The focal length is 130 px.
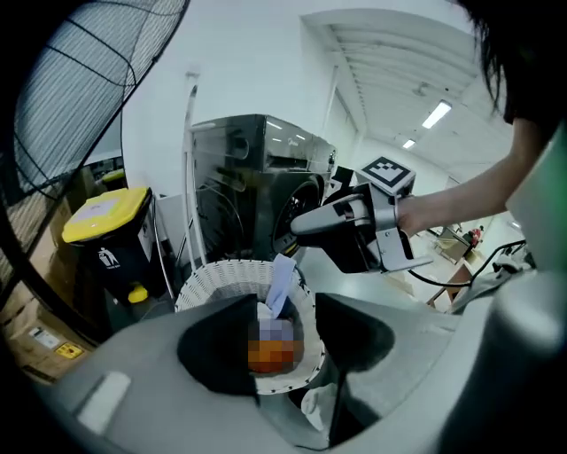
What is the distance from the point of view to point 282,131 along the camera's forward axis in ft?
0.951

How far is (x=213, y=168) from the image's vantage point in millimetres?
430

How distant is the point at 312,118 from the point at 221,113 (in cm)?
133.4

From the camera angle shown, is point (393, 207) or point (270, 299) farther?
point (270, 299)

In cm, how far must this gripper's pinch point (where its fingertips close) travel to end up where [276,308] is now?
44.9

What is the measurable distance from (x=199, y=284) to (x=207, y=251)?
53.2 cm

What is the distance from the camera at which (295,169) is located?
404 mm

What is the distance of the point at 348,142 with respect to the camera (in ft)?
11.919

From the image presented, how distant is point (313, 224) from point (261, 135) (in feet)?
0.804

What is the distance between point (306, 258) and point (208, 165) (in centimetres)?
100.8

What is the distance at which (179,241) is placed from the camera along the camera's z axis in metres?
0.696

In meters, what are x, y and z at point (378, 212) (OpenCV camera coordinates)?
(0.106, -0.019, 0.133)

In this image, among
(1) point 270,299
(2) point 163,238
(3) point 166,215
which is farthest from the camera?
(2) point 163,238

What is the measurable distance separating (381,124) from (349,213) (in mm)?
5359

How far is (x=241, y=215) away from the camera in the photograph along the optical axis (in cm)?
42.2

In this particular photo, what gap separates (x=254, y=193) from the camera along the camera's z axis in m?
0.348

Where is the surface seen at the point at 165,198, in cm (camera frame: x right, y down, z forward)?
(-62.1, -16.1, 54.3)

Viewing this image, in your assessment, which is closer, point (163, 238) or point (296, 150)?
point (296, 150)

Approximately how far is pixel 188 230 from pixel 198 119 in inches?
27.98

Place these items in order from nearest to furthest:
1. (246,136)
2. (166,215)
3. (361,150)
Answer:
(246,136)
(166,215)
(361,150)

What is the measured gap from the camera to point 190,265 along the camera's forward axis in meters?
0.788

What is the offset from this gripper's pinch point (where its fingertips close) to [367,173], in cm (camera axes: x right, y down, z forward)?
(10.3, -13.0, 4.8)

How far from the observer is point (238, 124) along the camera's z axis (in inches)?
11.29

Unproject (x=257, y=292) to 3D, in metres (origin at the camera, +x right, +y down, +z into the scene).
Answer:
(-0.125, 0.280, 0.554)

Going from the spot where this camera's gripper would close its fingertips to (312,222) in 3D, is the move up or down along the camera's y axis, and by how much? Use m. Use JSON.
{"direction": "up", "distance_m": 0.063}

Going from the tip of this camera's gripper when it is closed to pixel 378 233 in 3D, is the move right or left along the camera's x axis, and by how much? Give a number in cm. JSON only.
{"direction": "right", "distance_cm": 10.3}

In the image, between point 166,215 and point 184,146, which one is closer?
point 184,146
